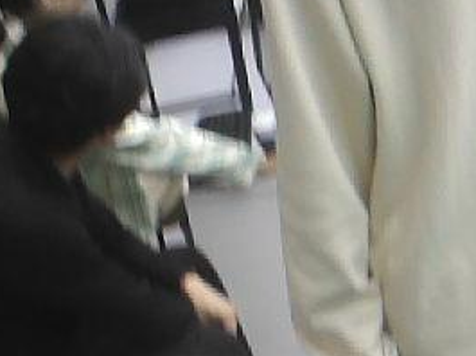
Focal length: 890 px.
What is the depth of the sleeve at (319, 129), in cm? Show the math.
Actual span ≈ 9.6 cm
Edge pixels: (276, 135), (374, 123)
Span in pixels = √((374 - 276)² + (135 - 123)²) = 99 px
Depth = focal length · actual span / span in pixels = 890 · 9.6 / 99 = 86.3 cm
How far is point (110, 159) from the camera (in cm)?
147.2
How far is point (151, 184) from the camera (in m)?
1.60
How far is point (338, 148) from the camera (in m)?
0.86
